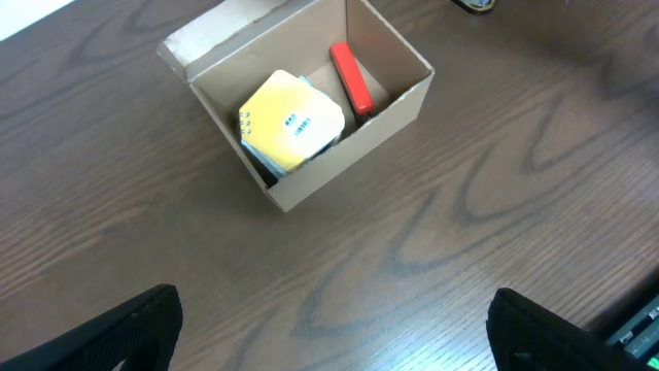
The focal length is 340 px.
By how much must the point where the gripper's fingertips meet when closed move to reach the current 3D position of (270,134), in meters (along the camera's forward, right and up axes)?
(0.207, -0.055, 0.080)

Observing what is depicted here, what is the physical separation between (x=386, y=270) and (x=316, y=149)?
156mm

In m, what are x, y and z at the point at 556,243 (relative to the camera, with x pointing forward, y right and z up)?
(0.355, 0.240, -0.062)

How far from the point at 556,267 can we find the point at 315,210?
263 mm

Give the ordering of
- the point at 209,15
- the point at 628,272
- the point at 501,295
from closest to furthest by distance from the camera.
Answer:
the point at 501,295 < the point at 628,272 < the point at 209,15

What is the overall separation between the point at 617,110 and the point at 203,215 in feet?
1.647

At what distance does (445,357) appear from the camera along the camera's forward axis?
1.090ft

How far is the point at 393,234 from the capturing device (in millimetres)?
368

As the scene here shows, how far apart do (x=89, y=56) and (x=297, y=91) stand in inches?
13.75

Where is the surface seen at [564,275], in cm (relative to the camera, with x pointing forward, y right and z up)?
(34.6, 24.3, -9.4)

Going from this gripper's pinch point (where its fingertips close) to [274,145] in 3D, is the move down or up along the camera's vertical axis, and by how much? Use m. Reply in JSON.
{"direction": "up", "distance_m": 0.070}

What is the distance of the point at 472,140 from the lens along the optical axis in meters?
0.392

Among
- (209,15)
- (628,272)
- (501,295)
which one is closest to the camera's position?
(501,295)

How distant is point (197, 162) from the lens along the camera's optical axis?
40.3 centimetres

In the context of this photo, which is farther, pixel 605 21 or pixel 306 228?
pixel 605 21

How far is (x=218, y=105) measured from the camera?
37.0cm

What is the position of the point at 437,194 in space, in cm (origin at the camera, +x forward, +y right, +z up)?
(37.7, 11.8, -0.9)

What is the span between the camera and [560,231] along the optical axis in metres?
0.359

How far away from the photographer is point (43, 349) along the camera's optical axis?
0.059m

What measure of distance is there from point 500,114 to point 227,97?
1.049 feet

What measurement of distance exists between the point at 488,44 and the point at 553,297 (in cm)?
30.9

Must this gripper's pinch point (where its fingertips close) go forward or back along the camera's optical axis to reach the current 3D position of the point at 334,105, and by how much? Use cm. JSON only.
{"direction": "forward", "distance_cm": 20.5}

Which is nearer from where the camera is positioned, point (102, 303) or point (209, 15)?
point (102, 303)

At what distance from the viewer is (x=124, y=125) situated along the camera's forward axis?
42.2 centimetres

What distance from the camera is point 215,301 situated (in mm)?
359

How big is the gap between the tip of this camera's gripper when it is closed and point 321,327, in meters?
0.275
